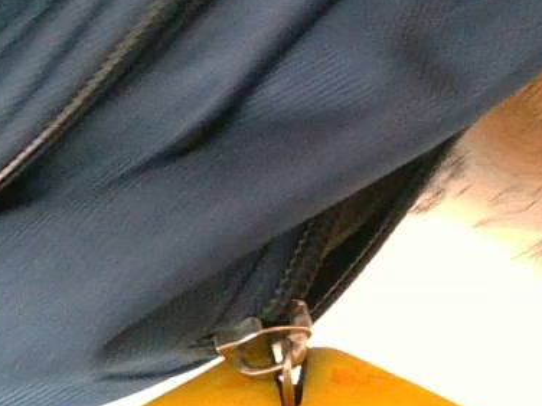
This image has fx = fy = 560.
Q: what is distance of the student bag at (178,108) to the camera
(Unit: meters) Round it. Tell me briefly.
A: I'd say 0.08 m.
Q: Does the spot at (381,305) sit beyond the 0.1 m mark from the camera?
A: Yes.
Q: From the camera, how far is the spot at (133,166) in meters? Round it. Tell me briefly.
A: About 0.08 m.
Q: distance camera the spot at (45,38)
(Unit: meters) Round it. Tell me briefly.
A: Approximately 0.07 m.
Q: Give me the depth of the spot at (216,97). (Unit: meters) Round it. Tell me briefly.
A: Somewhere near 0.08 m.
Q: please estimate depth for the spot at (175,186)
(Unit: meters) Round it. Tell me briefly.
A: Estimated at 0.08 m.
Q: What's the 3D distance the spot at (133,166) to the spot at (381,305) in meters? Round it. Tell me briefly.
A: Roughly 0.10 m.
